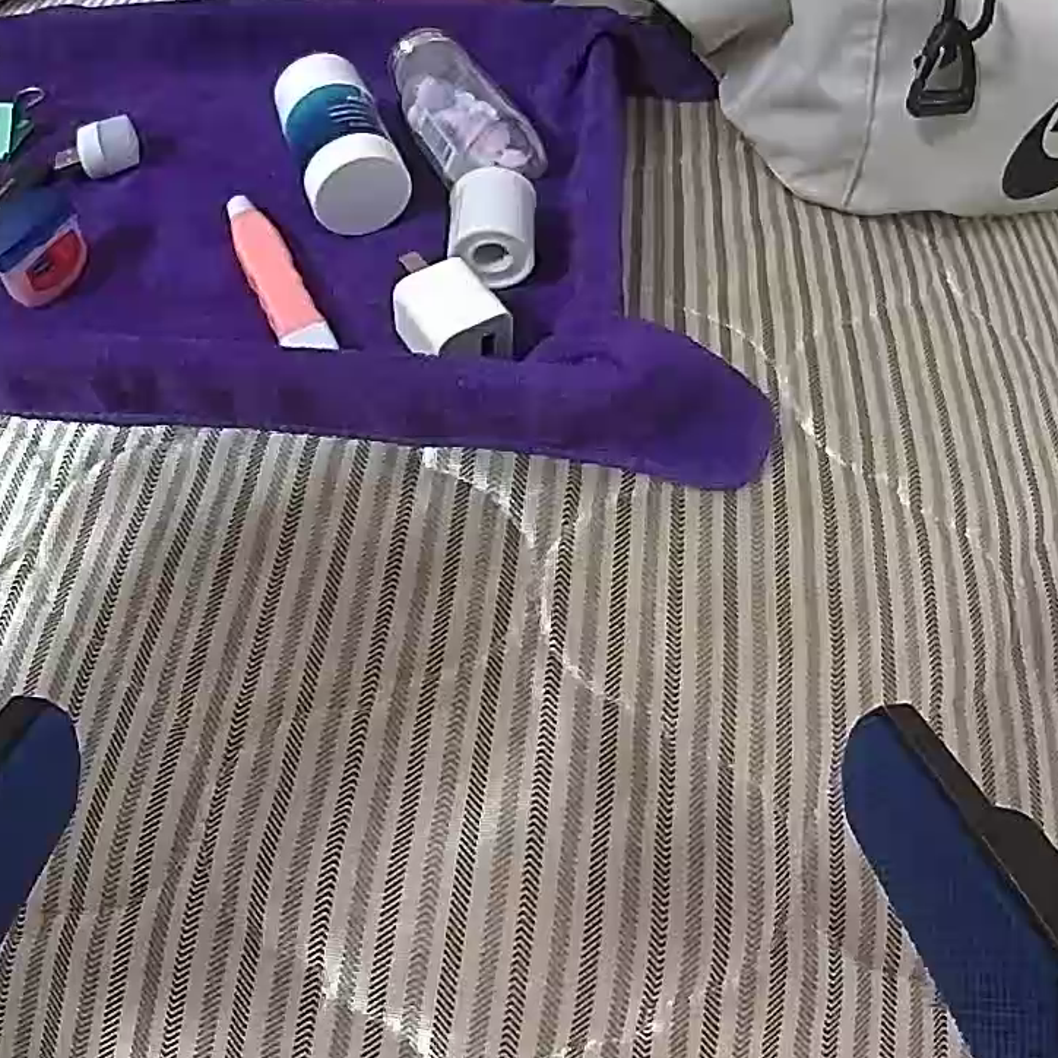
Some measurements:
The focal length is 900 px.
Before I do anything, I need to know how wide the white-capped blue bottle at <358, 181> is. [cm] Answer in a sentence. It's about 3.3 centimetres across.
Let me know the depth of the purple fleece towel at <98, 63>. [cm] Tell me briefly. Roughly 37.5 centimetres.
